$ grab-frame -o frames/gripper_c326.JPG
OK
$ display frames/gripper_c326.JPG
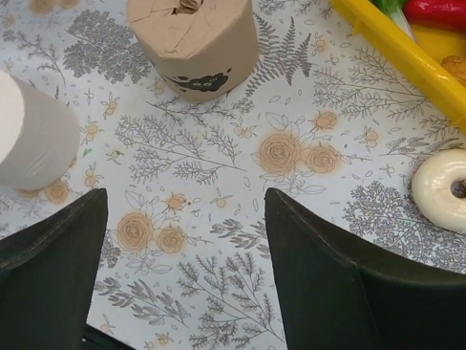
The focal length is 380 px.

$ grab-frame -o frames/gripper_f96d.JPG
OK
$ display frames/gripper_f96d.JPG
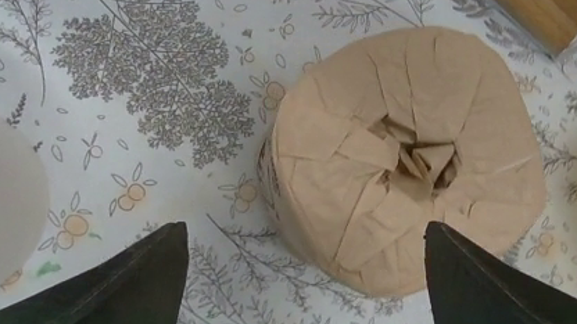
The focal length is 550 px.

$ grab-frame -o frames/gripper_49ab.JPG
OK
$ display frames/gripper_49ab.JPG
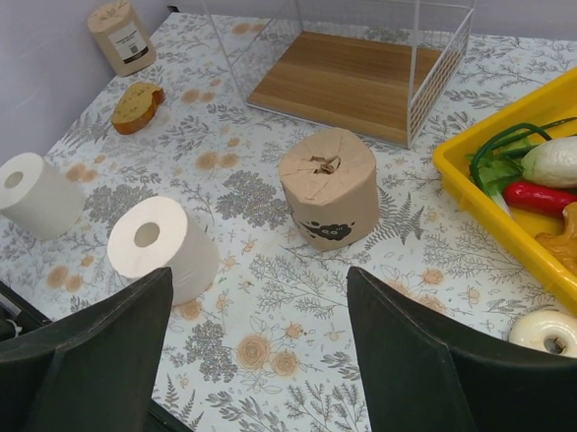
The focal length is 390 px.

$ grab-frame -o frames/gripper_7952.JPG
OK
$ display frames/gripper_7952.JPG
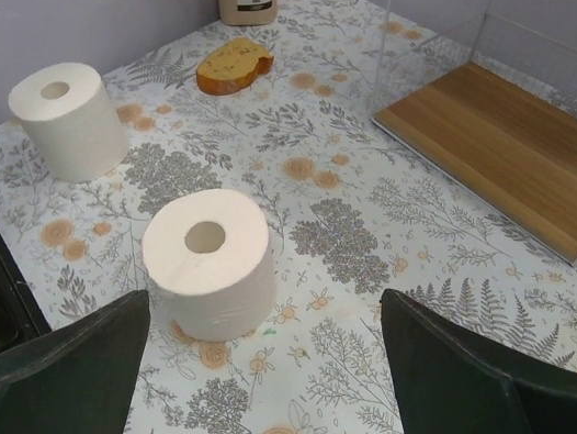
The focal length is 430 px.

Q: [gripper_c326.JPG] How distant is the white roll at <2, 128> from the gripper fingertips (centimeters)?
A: From the end effector fingertips to the white roll at <2, 128> it is 26.3 centimeters.
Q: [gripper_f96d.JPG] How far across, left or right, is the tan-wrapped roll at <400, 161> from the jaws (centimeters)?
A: The left/right displacement of the tan-wrapped roll at <400, 161> relative to the tool tip is 3.6 centimeters right.
